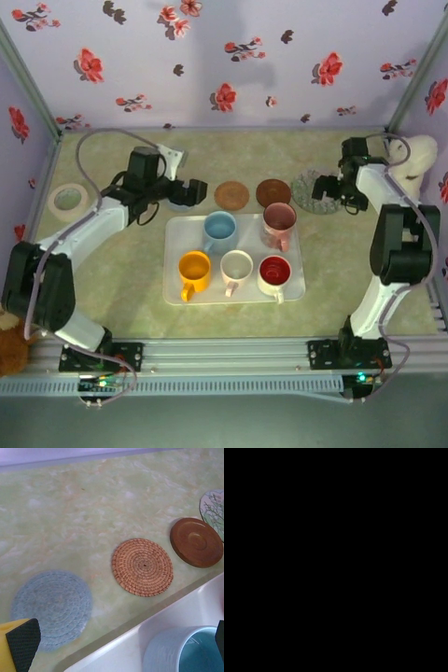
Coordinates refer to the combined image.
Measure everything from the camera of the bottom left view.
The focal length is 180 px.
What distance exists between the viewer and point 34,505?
0.330 m

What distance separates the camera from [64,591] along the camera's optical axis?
26.5 cm

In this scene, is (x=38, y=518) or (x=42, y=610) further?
(x=38, y=518)

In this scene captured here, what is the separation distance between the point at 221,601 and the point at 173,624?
0.101 meters

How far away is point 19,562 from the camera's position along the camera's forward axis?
11.04 inches

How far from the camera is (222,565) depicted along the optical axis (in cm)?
34.0

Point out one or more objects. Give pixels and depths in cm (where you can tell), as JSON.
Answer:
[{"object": "grey-blue woven coaster", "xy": [52, 604], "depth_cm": 25.4}, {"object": "light blue glazed cup", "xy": [181, 653]}, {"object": "round rattan coaster", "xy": [142, 566], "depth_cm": 30.5}, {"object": "dark wooden coaster", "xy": [196, 541], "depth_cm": 34.8}]

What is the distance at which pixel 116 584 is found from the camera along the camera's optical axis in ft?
0.945

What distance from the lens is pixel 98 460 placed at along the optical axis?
415mm

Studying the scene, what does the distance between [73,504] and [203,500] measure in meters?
0.296

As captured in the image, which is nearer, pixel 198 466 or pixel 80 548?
pixel 80 548

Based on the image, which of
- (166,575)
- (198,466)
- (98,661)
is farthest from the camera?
(198,466)

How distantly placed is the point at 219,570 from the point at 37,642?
1.108 feet

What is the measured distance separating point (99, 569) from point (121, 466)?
264 millimetres

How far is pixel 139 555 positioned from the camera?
0.314 meters

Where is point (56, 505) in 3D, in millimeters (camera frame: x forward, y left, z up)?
(338, 100, 98)

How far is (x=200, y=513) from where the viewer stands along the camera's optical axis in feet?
1.293

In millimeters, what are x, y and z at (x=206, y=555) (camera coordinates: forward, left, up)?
(333, -178, 9)
